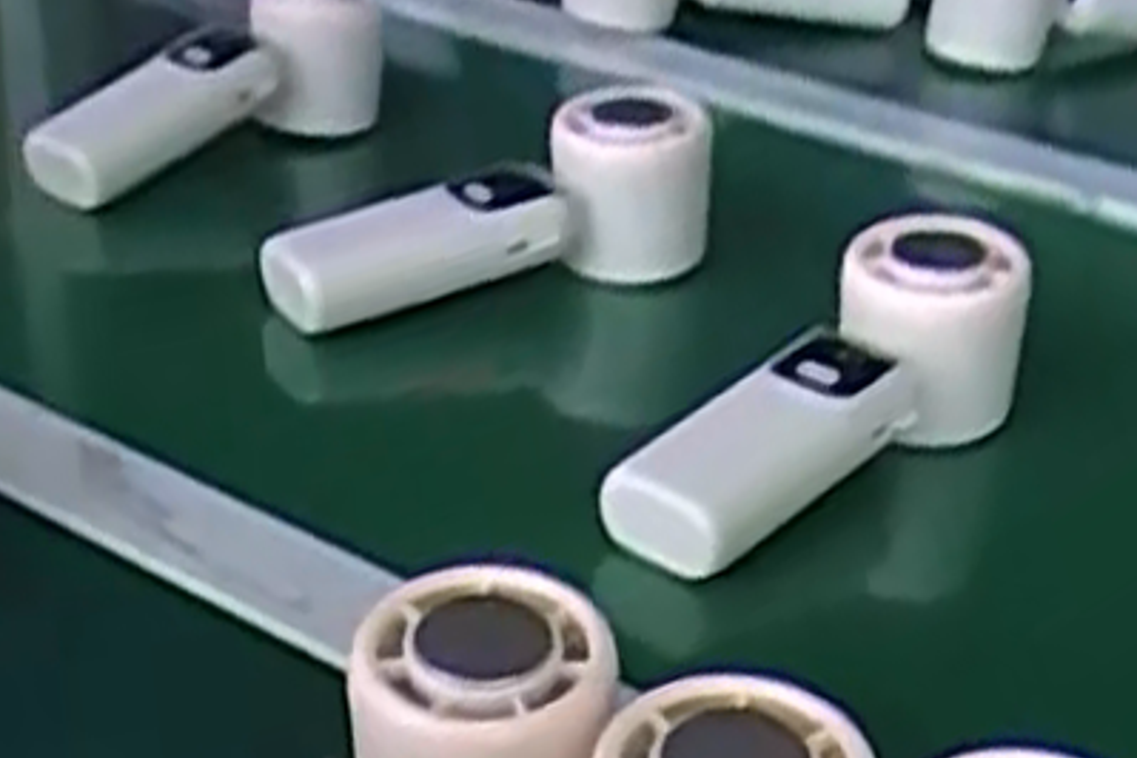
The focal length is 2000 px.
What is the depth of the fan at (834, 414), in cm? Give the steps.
Opposite edges: (667, 573), (1017, 236)
Actual span ≈ 14.6 cm
Apparent span = √((1017 − 667)² + (573 − 236)²) = 486 px
Depth = focal length × actual span / apparent span = 2000 × 14.6 / 486 = 60.1 cm
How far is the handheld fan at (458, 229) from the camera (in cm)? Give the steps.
Opposite edges: (261, 244), (711, 174)
Actual span ≈ 16.3 cm
Apparent span = √((711 − 261)² + (244 − 174)²) = 455 px
Depth = focal length × actual span / apparent span = 2000 × 16.3 / 455 = 71.6 cm
